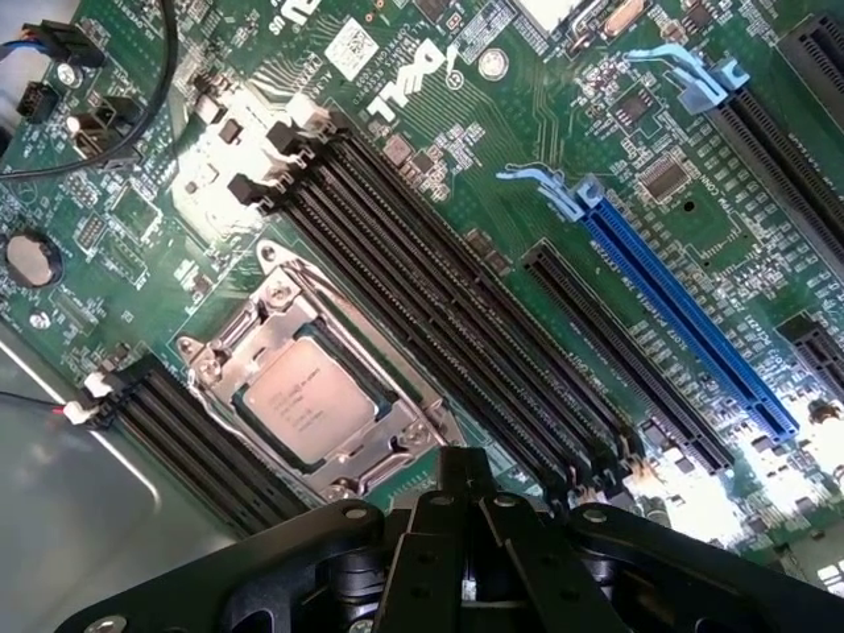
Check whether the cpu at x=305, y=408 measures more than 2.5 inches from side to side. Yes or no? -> No
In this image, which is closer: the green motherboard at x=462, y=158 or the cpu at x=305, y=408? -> Closer: the green motherboard
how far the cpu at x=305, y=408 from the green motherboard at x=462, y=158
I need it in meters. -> Roughly 0.104 meters.
